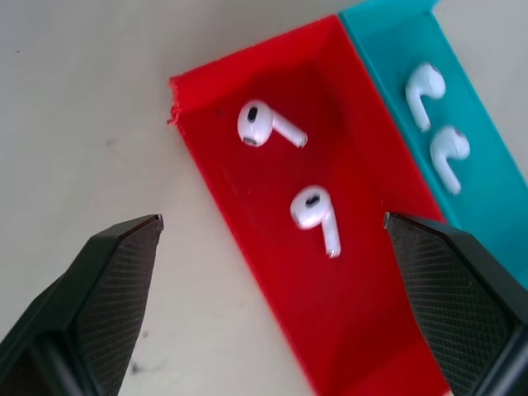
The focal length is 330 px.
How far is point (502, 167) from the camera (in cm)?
23.0
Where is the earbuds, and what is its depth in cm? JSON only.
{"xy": [313, 210], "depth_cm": 18.7}
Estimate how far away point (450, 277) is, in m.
0.070
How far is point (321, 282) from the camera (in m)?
0.195
